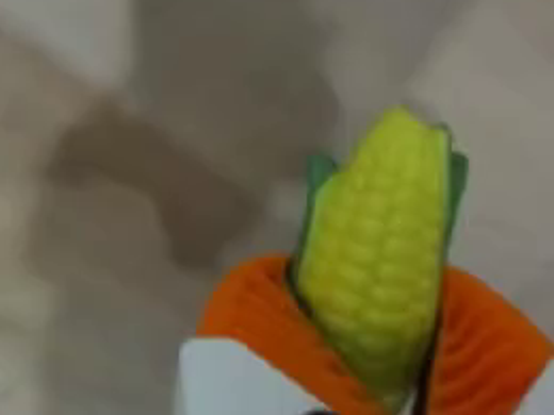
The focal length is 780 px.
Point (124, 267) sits 0.230 meters from the camera.
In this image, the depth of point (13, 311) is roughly 0.226 meters.
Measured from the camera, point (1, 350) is 0.231 meters away.
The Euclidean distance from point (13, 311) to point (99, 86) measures 0.076 meters.
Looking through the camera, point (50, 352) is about 0.236 meters away.
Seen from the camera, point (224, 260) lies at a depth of 0.239 meters.
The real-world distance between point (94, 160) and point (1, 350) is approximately 0.070 meters.
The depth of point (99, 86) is 0.202 meters.
